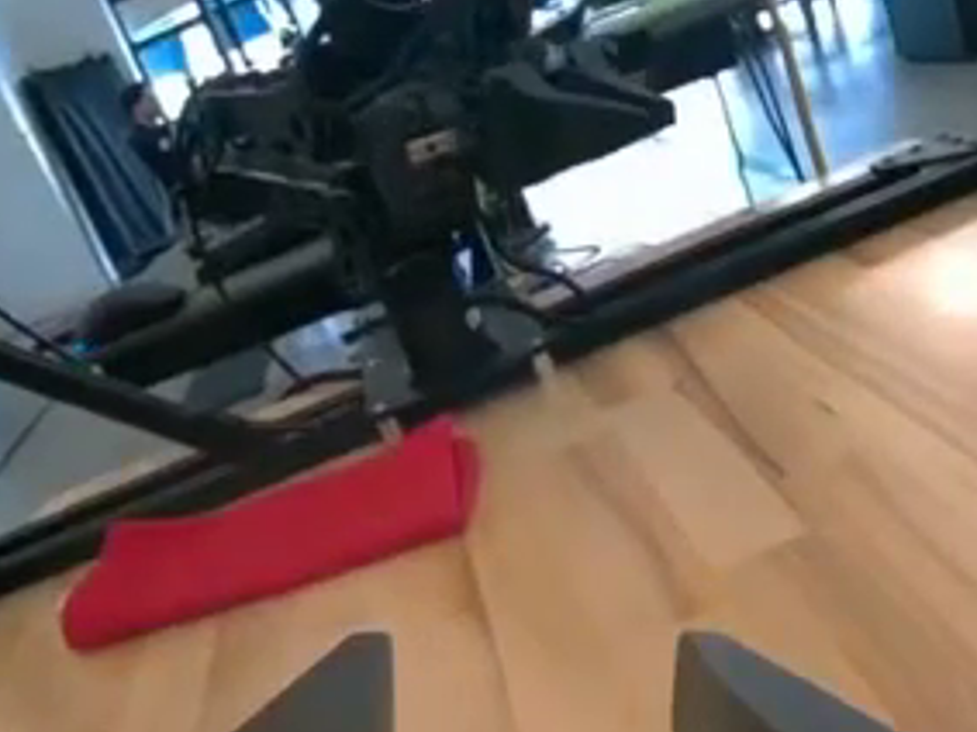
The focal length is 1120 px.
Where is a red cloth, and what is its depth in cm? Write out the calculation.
Pixel: (188, 567)
Edges: (68, 600), (479, 467)
Size in pixels = √((479 − 68)² + (600 − 467)²) = 432 px
True size ≈ 24.7 cm
Distance from the camera = focal length × true size / size in pixels = 1120 × 24.7 / 432 = 64.0 cm
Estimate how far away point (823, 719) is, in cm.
8.4
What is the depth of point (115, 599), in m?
0.627
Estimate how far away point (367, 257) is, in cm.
68.9
